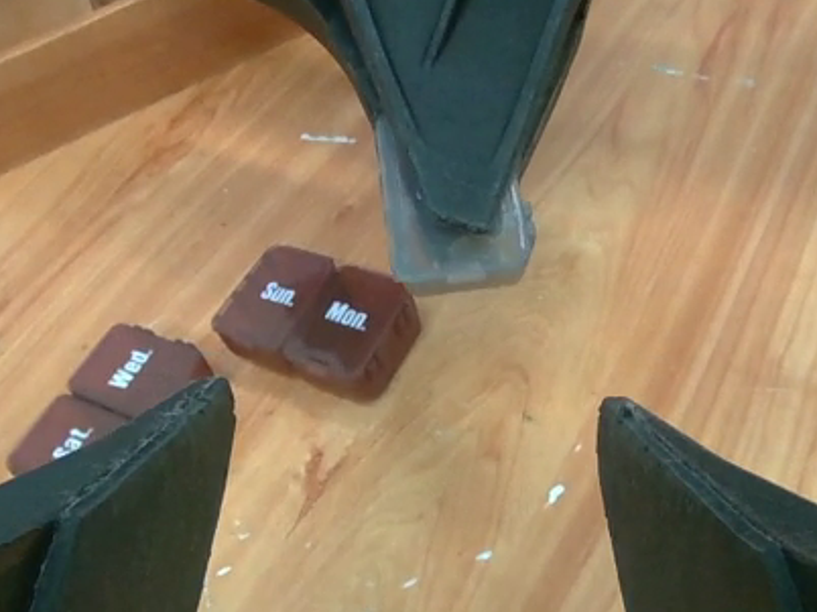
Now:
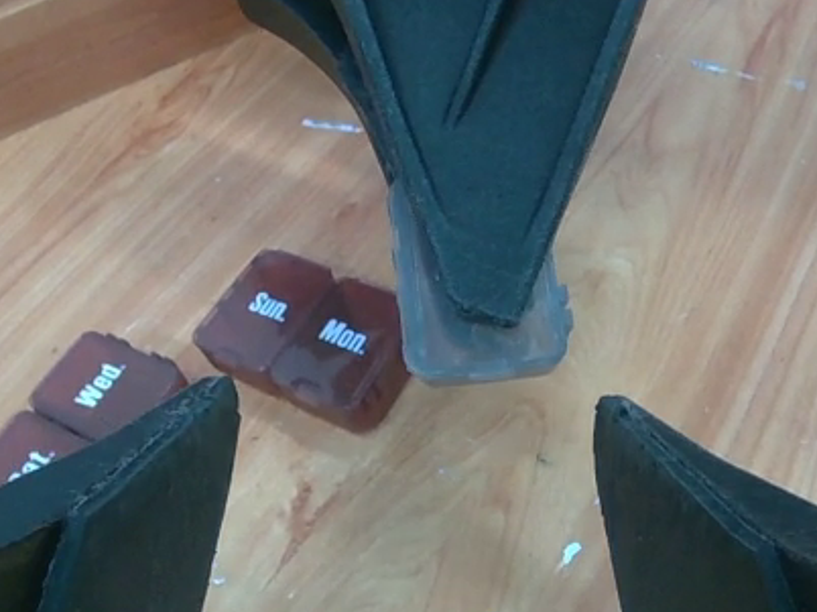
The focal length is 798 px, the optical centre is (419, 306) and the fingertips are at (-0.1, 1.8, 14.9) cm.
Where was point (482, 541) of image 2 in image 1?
[477, 488]
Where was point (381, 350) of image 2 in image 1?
[380, 328]
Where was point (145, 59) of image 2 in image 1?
[154, 86]
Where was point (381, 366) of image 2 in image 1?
[381, 340]
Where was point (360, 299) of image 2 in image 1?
[361, 283]
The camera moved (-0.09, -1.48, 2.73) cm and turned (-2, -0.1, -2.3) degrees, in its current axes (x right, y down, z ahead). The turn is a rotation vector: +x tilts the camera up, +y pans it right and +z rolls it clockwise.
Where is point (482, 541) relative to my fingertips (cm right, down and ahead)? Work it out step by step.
In image 1: (477, 488)
Lens distortion: small
With the camera's turn undone = (477, 488) rotated by (2, 0.1, 2.3) degrees = (471, 461)
Disparity in y = 461 - 541 = -80 px
Pixels from centre = 461 - 306 = 155 px
Depth = (focal length * move down - pixels from centre * move ahead) / disparity = (798 * (-1.48) - 155 * 2.73) / (-80) = (-1181.04 - 423.15) / (-80) = -1604.19 / (-80) = 20.1 cm
Right of the camera = (x - centre x) * depth / focal length = (482 - 419) * 20.1 / 798 = 1.6 cm
Down from the camera = (y - centre y) * depth / focal length = (541 - 306) * 20.1 / 798 = 5.9 cm
Offset = (right, down, depth) - fingertips = (1.6, 5.9, 20.1) - (-0.1, 1.8, 14.9) = (1.7, 4.1, 5.2) cm
Between the fingers? no
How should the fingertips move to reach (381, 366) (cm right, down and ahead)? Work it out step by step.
In image 1: (381, 340)
Lens distortion: small
With the camera's turn undone = (381, 340) rotated by (2, 0.1, 2.3) degrees = (382, 311)
Disparity in y = 311 - 366 = -55 px
Pixels from centre = 311 - 306 = 5 px
Depth = (focal length * move down - pixels from centre * move ahead) / disparity = (798 * (-1.48) - 5 * 2.73) / (-55) = (-1181.04 - 13.65) / (-55) = -1194.69 / (-55) = 21.7 cm
Right of the camera = (x - centre x) * depth / focal length = (381 - 419) * 21.7 / 798 = -1.0 cm
Down from the camera = (y - centre y) * depth / focal length = (366 - 306) * 21.7 / 798 = 1.6 cm
Offset = (right, down, depth) - fingertips = (-1.0, 1.6, 21.7) - (-0.1, 1.8, 14.9) = (-0.9, -0.2, 6.8) cm
Between the fingers? no
